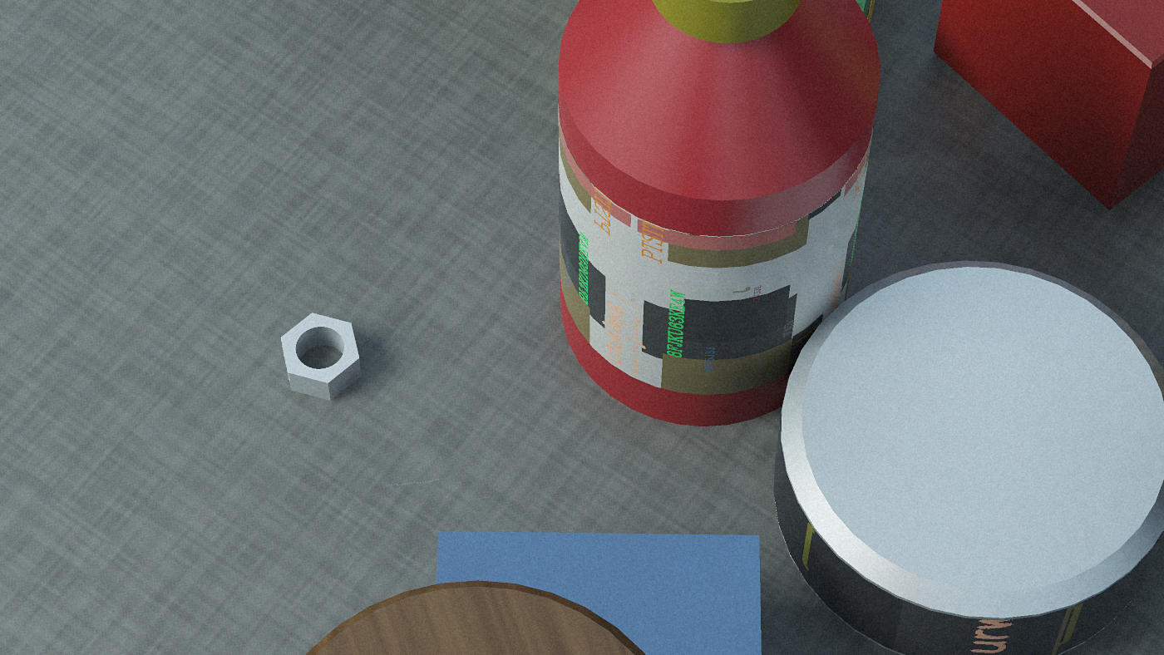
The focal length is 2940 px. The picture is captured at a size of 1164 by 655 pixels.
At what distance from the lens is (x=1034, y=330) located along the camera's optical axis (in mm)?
628

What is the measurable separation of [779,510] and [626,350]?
0.157ft

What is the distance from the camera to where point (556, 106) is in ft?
2.291

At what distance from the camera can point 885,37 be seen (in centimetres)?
70.8

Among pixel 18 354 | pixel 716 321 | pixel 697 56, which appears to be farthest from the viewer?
pixel 18 354

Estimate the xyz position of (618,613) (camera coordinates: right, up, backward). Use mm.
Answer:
(7, -58, -597)

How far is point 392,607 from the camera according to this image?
47.1 cm

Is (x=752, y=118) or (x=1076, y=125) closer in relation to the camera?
(x=752, y=118)

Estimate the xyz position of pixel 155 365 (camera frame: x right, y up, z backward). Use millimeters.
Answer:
(-96, -9, -663)

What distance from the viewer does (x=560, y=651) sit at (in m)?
0.467

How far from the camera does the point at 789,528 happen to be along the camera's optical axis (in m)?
0.628

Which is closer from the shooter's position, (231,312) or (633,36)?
(633,36)

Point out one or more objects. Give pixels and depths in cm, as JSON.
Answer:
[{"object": "nut", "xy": [319, 336], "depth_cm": 66.2}]

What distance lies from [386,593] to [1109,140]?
19.2 centimetres

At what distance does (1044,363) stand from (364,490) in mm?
151

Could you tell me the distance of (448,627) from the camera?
46.9 centimetres

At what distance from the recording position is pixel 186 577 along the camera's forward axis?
0.637 meters

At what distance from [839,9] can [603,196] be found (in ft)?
0.197
